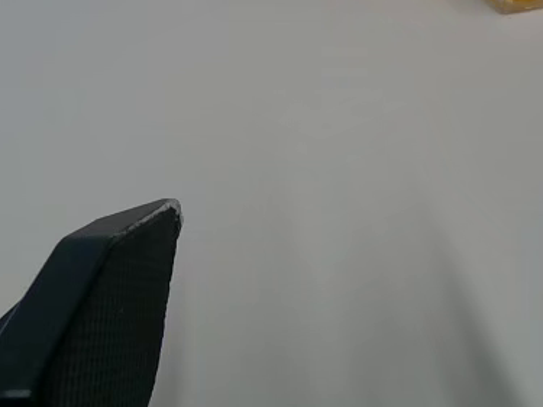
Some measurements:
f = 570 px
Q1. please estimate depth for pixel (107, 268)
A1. About 7.3 centimetres.

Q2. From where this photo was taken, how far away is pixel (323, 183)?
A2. Roughly 19.0 centimetres.

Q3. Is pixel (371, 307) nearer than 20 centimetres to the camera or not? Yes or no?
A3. yes

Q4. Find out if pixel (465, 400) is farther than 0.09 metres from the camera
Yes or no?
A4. yes

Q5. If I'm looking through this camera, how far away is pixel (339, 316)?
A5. Maybe 15.7 centimetres.

